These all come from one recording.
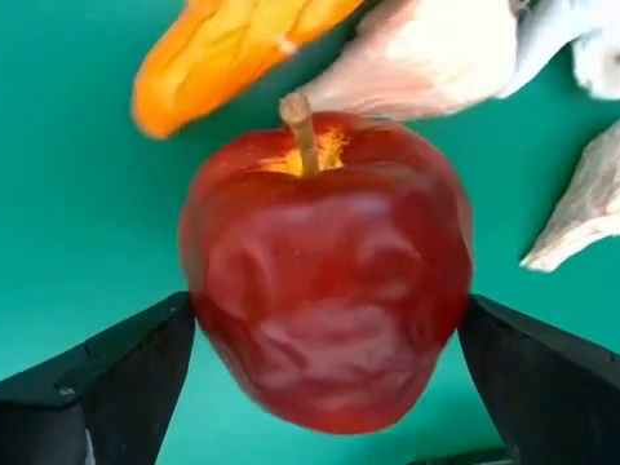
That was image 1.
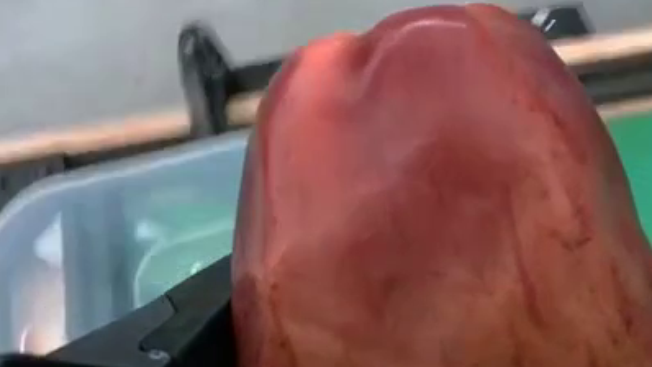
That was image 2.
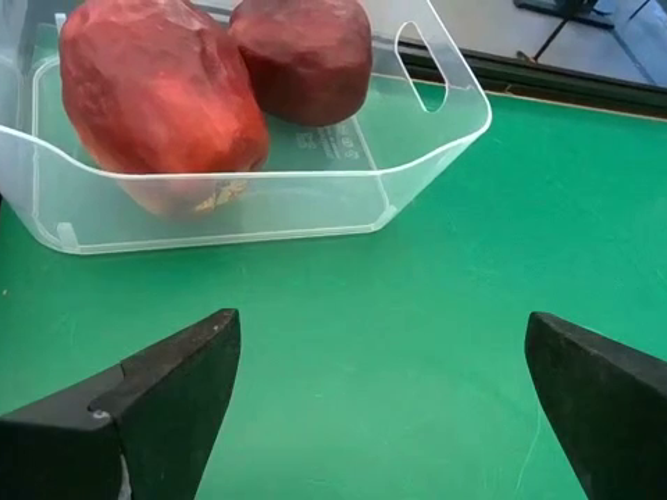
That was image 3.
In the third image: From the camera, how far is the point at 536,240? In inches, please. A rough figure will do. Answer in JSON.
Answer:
{"answer_in": 11}
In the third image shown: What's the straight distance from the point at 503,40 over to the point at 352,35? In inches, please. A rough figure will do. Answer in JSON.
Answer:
{"answer_in": 109}
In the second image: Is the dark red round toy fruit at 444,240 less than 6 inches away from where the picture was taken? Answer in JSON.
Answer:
{"answer": true}
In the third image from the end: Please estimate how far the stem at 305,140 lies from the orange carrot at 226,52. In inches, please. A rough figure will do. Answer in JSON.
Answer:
{"answer_in": 2}
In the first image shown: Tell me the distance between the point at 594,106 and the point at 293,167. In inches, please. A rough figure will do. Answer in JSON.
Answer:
{"answer_in": 7}
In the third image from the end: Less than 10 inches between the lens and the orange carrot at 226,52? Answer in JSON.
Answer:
{"answer": true}
